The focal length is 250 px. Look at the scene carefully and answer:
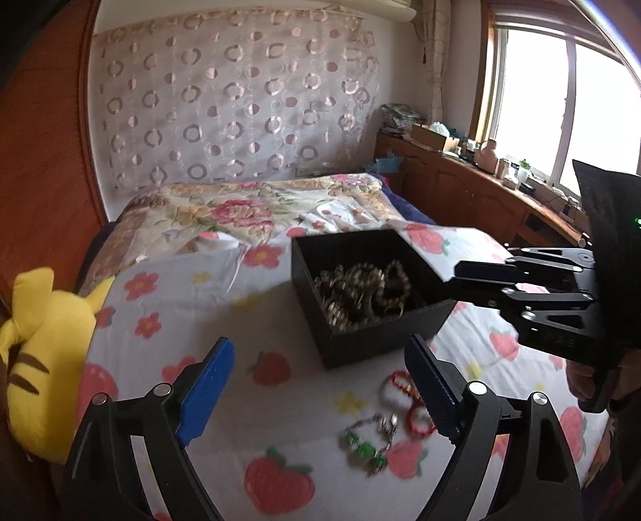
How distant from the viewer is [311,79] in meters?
1.493

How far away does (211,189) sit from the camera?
3.741 ft

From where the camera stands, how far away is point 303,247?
26.0 centimetres

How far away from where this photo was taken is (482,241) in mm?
420

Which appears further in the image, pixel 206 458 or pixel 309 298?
pixel 309 298

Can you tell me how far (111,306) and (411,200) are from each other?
195.4cm

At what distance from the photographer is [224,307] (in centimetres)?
24.5

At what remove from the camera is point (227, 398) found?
171mm

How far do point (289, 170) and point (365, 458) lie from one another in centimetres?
211.2

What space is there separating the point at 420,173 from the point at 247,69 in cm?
153.0

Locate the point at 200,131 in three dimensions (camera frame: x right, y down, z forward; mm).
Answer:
(-906, -1071, 1480)

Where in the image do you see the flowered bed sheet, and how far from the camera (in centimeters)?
[224,305], 24.8 centimeters

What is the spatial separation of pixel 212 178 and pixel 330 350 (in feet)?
6.530

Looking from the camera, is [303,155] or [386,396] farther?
[303,155]

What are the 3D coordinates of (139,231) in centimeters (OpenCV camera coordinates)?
(-69.1, -15.9, 75.1)

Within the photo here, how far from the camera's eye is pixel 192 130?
57.08 inches

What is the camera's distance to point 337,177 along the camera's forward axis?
1363mm

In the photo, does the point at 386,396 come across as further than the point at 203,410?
Yes
